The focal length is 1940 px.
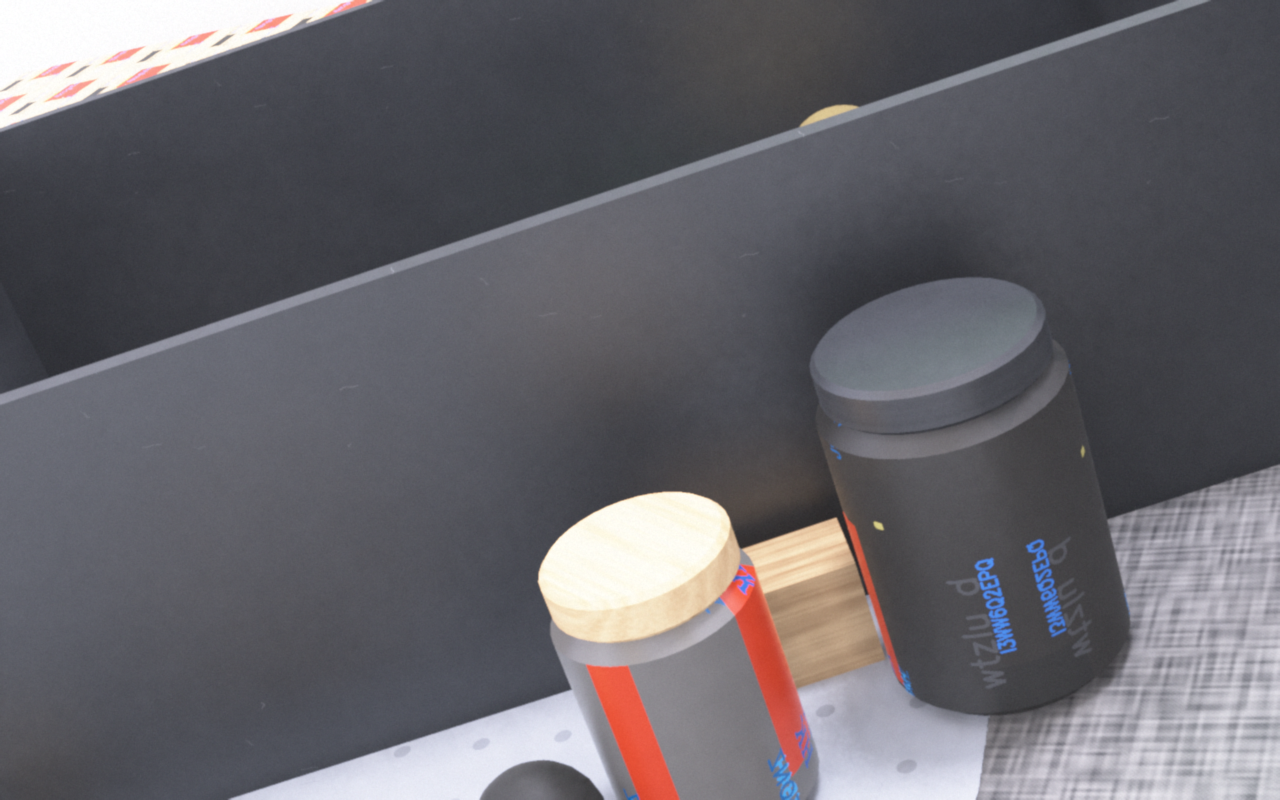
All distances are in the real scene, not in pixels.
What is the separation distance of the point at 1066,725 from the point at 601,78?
1.669 feet

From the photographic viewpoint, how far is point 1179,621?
61.9cm

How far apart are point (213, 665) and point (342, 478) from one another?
0.086 metres

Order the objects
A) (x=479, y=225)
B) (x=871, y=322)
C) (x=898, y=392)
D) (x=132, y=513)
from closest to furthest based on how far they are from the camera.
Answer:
1. (x=898, y=392)
2. (x=871, y=322)
3. (x=132, y=513)
4. (x=479, y=225)

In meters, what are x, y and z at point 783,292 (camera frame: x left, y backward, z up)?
(-0.047, -0.634, 0.035)

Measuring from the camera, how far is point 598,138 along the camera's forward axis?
1013mm

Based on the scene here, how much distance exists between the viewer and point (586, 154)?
1.016m

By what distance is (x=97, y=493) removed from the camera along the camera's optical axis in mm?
644

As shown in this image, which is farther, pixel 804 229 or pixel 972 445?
pixel 804 229

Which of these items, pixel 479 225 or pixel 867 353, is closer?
pixel 867 353

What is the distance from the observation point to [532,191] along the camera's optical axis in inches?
40.24

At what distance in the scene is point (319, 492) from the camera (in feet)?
2.134

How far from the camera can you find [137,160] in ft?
3.271

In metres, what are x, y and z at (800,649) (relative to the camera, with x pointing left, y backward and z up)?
(-0.053, -0.644, -0.083)

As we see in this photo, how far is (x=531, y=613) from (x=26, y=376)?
0.445 metres

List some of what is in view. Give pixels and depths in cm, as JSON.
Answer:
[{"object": "jar", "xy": [971, 495], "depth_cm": 56.1}]

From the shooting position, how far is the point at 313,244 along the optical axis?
40.32 inches

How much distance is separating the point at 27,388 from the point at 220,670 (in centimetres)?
12.0
